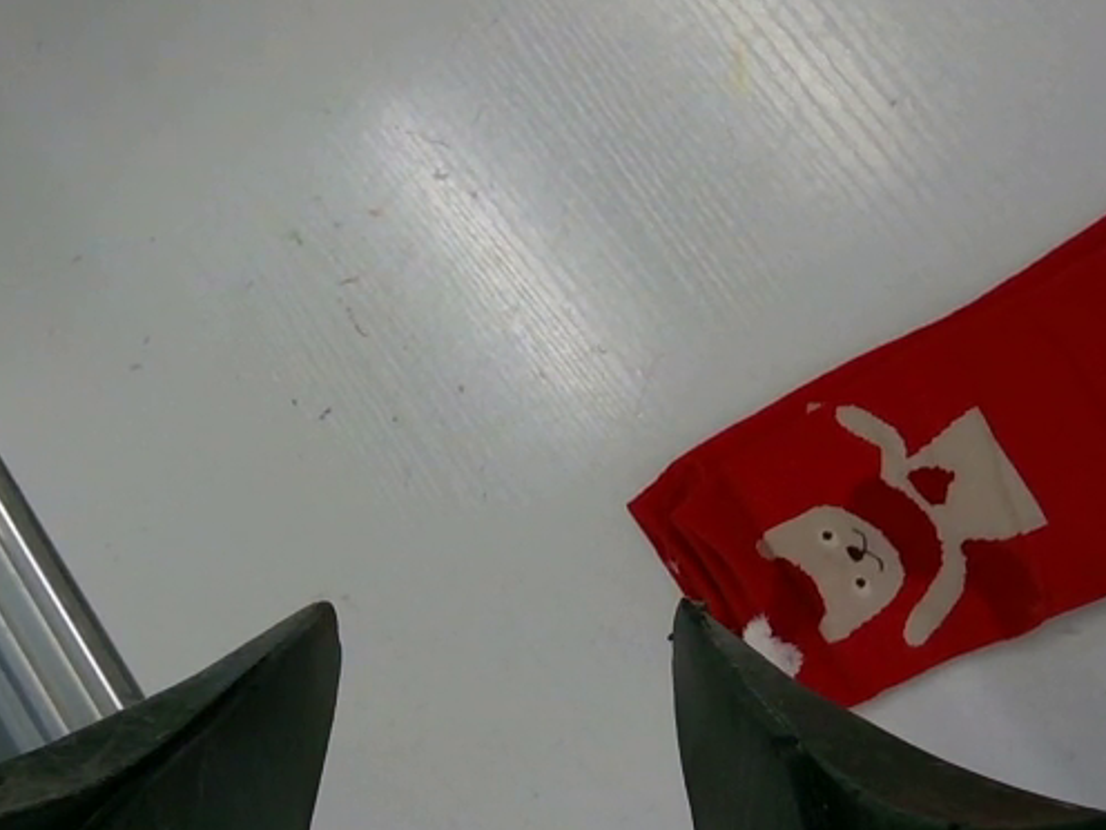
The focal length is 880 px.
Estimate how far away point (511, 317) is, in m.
0.30
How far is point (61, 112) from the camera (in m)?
0.39
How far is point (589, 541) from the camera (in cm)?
30.5
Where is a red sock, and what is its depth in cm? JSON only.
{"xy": [1009, 465], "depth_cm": 23.2}
